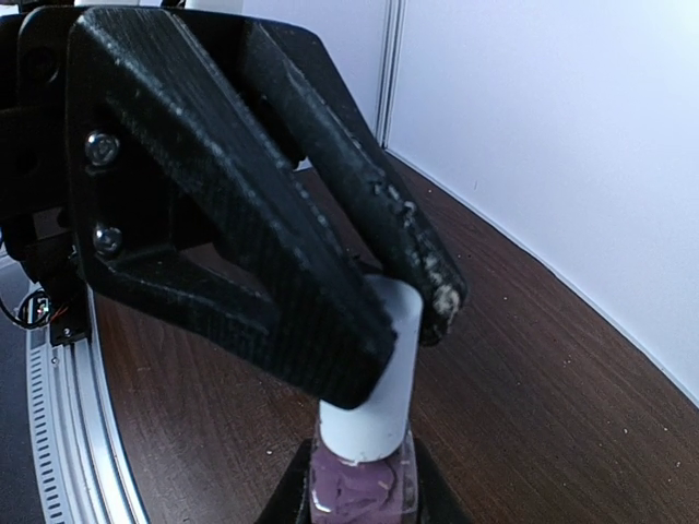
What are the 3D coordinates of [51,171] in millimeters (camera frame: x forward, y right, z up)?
(68, -74, 21)

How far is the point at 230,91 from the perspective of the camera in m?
0.051

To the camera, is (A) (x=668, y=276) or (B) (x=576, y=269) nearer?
(A) (x=668, y=276)

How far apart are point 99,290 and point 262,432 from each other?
0.354m

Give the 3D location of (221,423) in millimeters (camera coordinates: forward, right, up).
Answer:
(372, -150, -184)

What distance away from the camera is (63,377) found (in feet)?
1.219

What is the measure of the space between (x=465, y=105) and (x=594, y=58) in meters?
0.292

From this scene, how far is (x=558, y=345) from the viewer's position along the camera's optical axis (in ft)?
1.597

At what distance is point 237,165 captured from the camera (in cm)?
4.5

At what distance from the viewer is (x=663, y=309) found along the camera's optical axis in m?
0.457

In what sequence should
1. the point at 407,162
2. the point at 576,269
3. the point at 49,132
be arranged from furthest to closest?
the point at 407,162 > the point at 576,269 > the point at 49,132

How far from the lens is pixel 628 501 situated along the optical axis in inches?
11.88

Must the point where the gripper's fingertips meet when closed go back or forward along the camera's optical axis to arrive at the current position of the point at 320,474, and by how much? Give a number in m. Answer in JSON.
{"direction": "back", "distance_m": 0.028}

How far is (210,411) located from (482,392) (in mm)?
330

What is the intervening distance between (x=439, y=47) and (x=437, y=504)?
0.809m

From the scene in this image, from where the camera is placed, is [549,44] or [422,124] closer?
[549,44]

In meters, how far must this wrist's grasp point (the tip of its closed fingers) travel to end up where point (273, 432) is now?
0.324

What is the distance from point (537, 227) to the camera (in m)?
0.641

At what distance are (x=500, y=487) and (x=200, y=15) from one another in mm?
451

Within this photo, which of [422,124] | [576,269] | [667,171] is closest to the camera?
[667,171]

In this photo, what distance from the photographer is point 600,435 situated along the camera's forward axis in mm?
376

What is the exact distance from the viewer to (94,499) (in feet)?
0.891

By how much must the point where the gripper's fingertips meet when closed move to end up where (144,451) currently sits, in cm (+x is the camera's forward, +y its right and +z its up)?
(23.7, -23.6, -16.0)

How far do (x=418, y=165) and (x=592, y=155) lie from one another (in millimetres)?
426

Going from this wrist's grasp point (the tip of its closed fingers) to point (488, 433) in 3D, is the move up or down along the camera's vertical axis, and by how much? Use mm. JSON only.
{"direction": "down", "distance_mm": 151}

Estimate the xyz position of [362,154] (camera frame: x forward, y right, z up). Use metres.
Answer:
(0.060, 0.001, 0.018)

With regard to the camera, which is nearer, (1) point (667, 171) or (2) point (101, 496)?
(2) point (101, 496)
